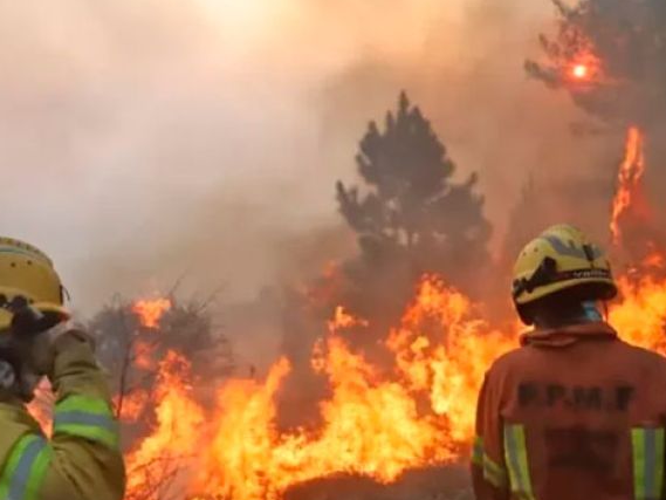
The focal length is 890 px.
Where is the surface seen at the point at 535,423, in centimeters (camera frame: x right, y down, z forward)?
(57, 49, 253)

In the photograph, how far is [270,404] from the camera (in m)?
17.0

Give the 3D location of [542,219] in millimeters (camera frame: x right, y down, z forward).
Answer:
(5043, -726, 21755)

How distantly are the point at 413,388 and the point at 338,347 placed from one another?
4.34 metres

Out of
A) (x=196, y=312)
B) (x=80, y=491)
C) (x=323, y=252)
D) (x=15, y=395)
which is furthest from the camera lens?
(x=323, y=252)

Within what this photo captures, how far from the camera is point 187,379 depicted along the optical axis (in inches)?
591

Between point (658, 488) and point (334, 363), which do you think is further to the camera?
point (334, 363)

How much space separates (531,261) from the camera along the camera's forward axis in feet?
9.07

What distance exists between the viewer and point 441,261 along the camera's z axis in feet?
70.3

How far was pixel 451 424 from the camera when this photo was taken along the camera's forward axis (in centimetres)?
1419

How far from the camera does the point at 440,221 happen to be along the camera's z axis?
22.0 m

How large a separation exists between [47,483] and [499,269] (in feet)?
66.4

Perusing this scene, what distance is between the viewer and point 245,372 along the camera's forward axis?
19926 millimetres

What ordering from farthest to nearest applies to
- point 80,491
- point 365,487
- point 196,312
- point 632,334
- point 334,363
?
point 334,363 > point 632,334 > point 365,487 > point 196,312 > point 80,491

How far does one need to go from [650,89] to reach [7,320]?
17.6 meters

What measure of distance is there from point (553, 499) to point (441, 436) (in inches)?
465

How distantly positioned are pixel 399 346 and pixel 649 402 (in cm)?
1595

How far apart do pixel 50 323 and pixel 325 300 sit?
19.8 metres

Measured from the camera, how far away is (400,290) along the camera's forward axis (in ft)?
67.4

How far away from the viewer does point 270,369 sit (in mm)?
20574

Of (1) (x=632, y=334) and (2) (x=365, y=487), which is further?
(1) (x=632, y=334)

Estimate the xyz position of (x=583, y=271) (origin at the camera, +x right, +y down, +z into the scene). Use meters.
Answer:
(0.75, 0.06, 2.69)
